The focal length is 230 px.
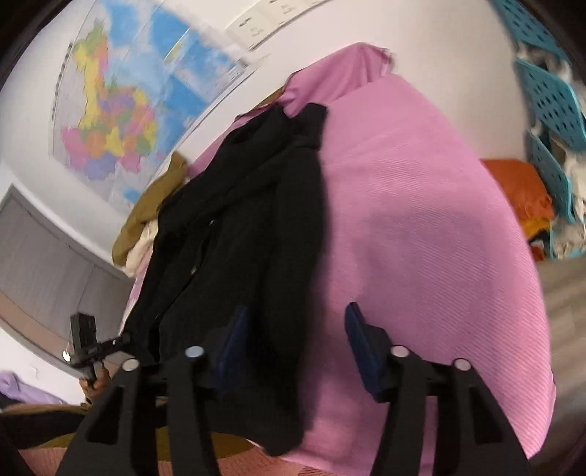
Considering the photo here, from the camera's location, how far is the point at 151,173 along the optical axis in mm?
641

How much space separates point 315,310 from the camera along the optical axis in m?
0.136

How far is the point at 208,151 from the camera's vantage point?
0.549 metres

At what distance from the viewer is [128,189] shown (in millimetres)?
711

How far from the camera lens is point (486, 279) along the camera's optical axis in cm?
7.7

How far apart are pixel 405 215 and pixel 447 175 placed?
42mm

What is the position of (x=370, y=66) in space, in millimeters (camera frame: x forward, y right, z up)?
(293, 141, 343)

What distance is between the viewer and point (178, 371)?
0.058 metres

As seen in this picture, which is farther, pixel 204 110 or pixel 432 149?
pixel 204 110

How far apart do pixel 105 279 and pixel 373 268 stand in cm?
184.5

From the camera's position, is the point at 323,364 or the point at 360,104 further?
the point at 360,104

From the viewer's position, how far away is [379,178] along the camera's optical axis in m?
0.154

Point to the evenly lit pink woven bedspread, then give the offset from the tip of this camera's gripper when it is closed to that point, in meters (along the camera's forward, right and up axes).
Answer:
(421, 227), offset (-0.015, 0.072, 0.050)

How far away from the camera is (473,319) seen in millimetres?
75

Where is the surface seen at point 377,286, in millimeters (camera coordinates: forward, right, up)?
(118, 46, -19)

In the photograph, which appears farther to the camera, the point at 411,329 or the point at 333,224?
the point at 333,224

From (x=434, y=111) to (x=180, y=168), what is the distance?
2.032 ft

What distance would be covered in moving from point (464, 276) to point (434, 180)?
0.068 m
